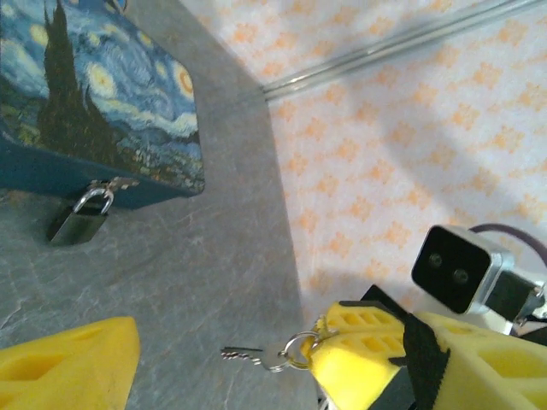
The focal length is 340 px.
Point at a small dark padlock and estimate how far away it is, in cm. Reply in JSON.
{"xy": [77, 225], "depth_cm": 23.7}
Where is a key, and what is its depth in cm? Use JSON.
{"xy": [272, 358], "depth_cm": 16.6}
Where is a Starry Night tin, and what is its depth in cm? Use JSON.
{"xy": [97, 102], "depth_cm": 20.9}
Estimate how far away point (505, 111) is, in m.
0.666
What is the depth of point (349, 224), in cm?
75.7
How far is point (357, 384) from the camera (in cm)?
14.9
